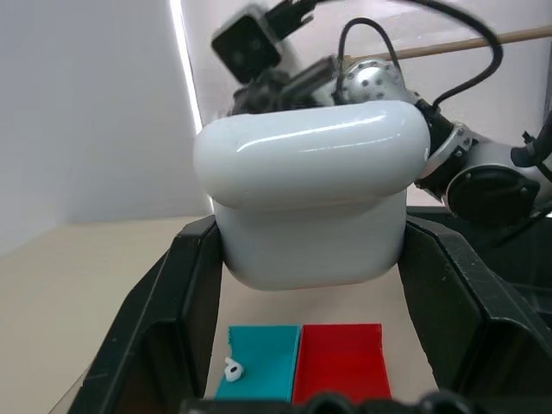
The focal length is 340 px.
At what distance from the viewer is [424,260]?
0.081m

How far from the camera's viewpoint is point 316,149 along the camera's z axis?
0.072 meters

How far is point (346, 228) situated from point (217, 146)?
0.038 meters

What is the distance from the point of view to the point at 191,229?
0.090 metres

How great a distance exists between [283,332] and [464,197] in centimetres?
20.5

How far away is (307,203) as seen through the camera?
0.258 ft

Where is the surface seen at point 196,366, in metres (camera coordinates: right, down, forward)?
(-0.016, 0.031, 0.067)

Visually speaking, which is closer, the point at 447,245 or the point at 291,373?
the point at 447,245

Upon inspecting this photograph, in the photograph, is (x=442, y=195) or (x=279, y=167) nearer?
(x=279, y=167)

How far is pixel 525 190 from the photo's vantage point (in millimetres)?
286

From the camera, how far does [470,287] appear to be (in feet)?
0.207

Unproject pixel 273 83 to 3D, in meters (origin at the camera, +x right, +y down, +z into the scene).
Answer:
(-0.001, -0.082, 0.222)

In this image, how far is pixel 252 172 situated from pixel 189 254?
0.024 m

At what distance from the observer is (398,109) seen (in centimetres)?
7.5

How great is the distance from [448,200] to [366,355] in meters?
0.161

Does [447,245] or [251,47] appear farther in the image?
[251,47]

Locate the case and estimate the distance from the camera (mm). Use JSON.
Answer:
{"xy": [310, 203], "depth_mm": 79}

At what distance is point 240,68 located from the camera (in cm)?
23.9
